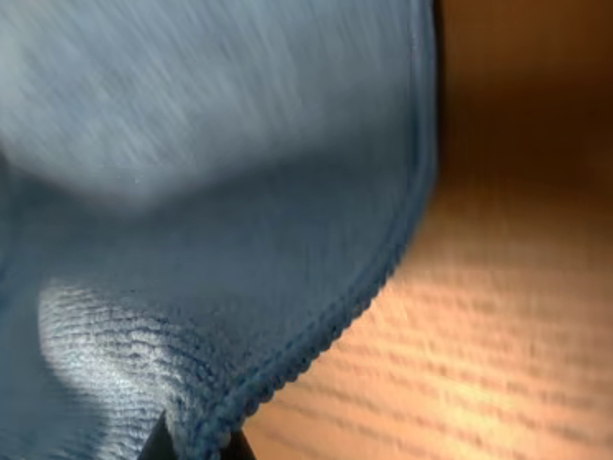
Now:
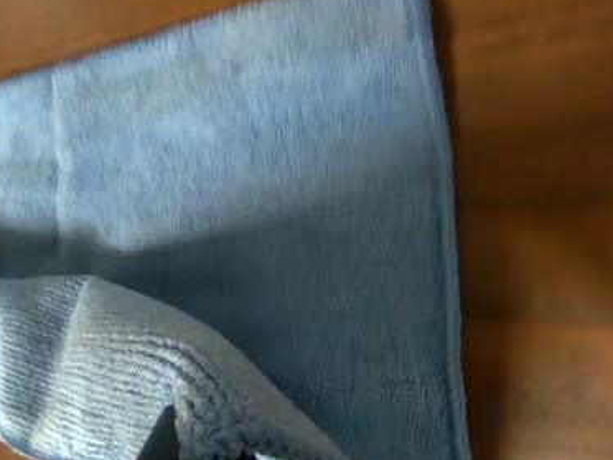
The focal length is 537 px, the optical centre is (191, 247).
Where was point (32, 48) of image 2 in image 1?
out of view
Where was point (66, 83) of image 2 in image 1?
out of view
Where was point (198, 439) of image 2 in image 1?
on the gripper
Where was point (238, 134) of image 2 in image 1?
out of view
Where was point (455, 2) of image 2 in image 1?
out of view
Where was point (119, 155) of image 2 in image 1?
out of view
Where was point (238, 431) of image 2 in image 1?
on the gripper
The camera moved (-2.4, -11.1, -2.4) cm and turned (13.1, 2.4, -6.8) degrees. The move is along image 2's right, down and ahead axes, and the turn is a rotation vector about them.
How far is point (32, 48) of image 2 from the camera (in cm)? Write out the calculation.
Same point in image 1: out of view, so can't triangulate
Depth by eye ≈ 22.8 cm
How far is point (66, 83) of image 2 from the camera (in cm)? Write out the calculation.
Same point in image 1: out of view, so can't triangulate
Depth by eye ≈ 21.3 cm
